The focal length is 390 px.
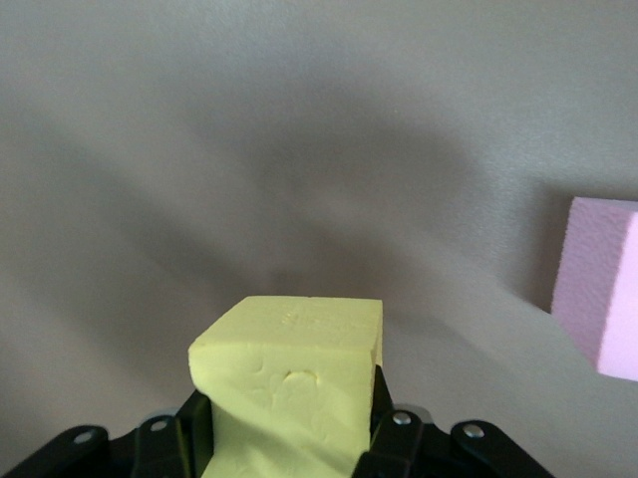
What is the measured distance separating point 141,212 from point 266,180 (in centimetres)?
8.8

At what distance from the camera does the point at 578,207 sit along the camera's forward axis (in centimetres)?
16.8

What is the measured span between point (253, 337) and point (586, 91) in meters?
0.175

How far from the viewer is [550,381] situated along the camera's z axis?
0.640 feet

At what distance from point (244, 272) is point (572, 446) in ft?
0.655

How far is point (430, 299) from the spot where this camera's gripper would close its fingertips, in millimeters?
84

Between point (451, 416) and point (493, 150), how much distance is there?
0.144 metres

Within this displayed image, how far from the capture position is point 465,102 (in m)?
0.182

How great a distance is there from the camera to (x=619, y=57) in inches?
6.41

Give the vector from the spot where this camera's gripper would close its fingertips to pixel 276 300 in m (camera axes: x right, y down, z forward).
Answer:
(-0.008, -0.034, 0.000)

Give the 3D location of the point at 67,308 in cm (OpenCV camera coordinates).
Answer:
(-18.2, 4.9, 27.4)

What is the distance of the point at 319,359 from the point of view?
0.114 metres

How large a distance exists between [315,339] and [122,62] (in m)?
0.208

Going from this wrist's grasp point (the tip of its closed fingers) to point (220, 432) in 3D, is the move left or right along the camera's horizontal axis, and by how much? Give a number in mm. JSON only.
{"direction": "left", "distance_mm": 22}

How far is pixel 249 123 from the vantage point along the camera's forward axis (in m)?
0.212

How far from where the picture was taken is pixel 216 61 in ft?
0.691

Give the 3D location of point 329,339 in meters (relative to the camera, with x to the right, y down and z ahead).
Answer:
(0.003, 0.031, 0.121)

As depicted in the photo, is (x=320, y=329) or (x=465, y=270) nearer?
(x=320, y=329)

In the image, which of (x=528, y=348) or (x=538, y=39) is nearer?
(x=538, y=39)

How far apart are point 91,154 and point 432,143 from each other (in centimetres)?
20.9

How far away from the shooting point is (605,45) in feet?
0.536

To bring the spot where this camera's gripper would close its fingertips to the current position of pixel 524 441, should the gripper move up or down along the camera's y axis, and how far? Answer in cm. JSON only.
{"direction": "down", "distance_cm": 4.8}

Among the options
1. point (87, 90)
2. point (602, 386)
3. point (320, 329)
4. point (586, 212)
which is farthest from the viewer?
point (87, 90)

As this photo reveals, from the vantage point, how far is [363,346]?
11.6cm

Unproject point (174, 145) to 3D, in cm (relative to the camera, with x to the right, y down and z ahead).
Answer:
(-8.6, -5.6, 22.7)

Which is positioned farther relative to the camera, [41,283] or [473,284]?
[41,283]

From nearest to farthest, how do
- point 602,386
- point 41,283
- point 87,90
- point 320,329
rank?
point 320,329 < point 602,386 < point 87,90 < point 41,283
